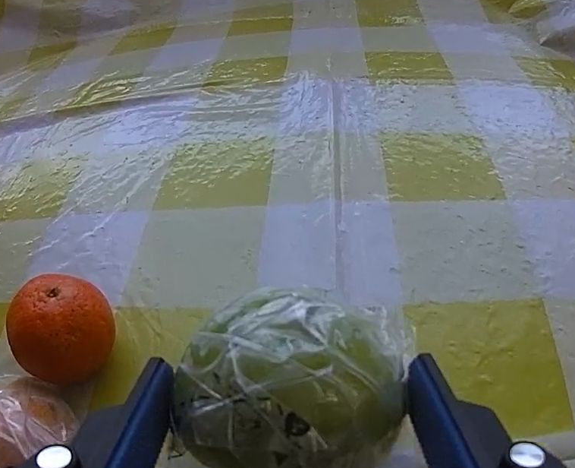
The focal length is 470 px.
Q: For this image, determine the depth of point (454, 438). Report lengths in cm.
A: about 8.1 centimeters
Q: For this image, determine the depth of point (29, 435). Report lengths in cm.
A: about 11.5 centimeters
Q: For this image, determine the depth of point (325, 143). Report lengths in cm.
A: about 24.2 centimeters
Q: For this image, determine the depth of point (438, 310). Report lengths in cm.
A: about 16.3 centimeters
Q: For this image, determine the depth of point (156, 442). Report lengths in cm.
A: about 9.6 centimeters
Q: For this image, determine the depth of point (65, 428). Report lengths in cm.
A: about 12.8 centimeters
